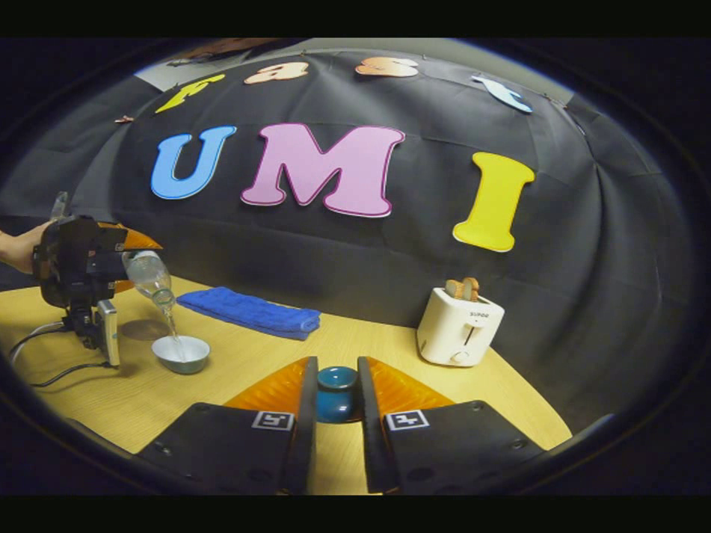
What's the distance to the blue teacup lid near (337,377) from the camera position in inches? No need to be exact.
5 inches

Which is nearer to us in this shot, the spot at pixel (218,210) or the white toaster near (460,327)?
The white toaster near (460,327)

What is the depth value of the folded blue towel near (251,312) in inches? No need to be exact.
18 inches

